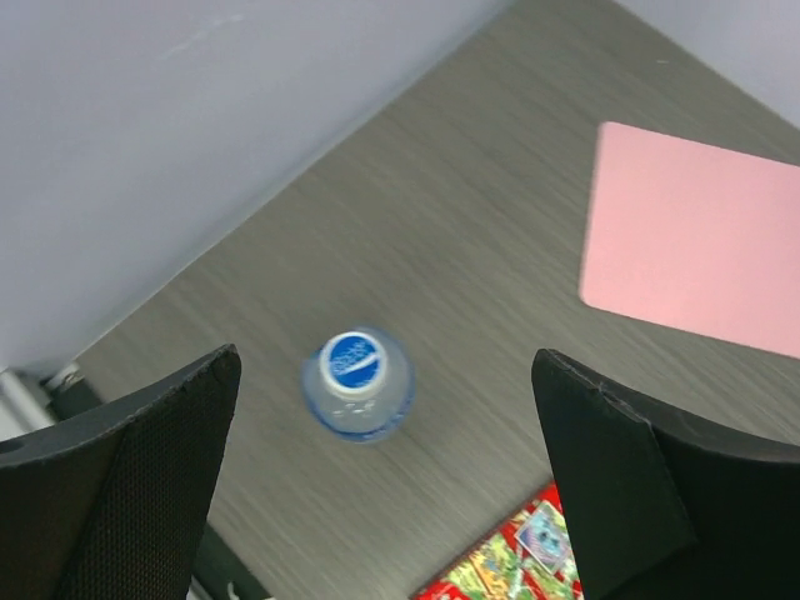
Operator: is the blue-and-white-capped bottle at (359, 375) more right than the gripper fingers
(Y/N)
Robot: N.
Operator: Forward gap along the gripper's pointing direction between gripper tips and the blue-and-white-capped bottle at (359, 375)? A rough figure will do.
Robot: 3 centimeters.
